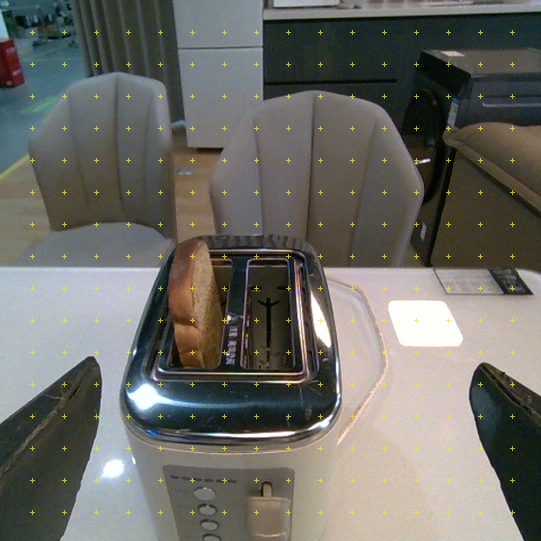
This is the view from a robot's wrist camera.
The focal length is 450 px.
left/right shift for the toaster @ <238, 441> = Left by 0.6 in.
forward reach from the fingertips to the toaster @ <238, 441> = 4.1 in.
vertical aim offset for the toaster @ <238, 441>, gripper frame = Down by 5.8 in.
